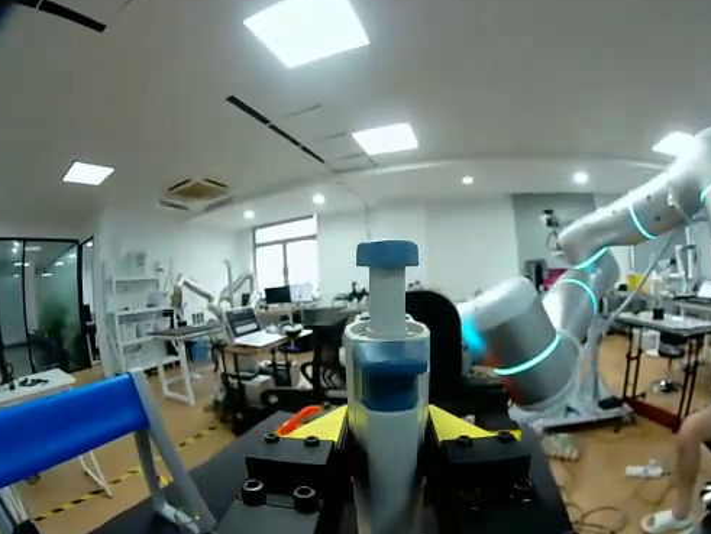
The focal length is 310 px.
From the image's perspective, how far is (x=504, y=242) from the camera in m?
4.844

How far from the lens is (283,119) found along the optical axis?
253.6 centimetres

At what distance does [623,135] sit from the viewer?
226.1 centimetres

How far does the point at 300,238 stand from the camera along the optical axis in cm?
596.1

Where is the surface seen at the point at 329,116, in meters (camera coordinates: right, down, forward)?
(-0.264, -1.390, 2.591)

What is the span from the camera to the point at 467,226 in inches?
198.60

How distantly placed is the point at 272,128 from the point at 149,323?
339.4 cm

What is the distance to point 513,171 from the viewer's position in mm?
3742

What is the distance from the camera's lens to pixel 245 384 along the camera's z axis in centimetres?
247.2

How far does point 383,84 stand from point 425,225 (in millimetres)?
3374

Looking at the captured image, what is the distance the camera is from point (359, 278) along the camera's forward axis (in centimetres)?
557.5

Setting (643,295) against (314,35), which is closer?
(314,35)

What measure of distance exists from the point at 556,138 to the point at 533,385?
3.625 meters

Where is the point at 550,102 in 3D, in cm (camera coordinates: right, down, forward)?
(171.0, -157.0, 209.0)

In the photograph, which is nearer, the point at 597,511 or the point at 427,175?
the point at 597,511

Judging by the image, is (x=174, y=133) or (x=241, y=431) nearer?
(x=241, y=431)

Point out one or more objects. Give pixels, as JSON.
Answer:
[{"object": "pipette", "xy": [388, 439]}]

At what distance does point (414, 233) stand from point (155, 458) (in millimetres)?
4907
